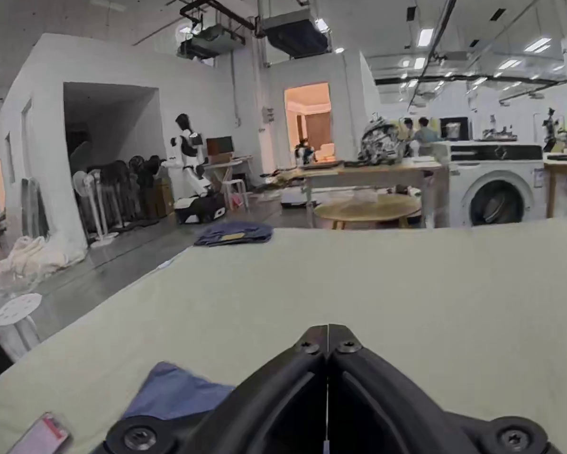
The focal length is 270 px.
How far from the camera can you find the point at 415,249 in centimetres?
72.7

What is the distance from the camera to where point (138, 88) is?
3.939 m

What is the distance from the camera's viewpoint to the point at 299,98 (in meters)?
6.251

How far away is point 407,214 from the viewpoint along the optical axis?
1502 mm

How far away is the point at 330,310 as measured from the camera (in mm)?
524

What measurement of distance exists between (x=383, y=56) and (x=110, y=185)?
848.3cm

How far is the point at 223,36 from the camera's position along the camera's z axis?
179.06 inches

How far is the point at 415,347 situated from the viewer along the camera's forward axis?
375 millimetres

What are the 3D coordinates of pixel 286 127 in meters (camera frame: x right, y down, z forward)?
(0.023, -2.441, 6.350)

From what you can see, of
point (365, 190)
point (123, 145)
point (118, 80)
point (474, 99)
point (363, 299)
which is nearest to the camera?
point (363, 299)

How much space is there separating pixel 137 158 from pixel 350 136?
453.5 centimetres

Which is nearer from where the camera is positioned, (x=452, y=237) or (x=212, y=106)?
(x=452, y=237)

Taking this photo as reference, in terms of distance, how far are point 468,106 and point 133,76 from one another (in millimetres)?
8323

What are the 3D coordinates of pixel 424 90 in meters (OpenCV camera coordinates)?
(4.210, -4.174, 6.768)

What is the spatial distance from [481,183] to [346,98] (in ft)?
17.286

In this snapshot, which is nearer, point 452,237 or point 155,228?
point 452,237

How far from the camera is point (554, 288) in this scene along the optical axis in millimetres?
370
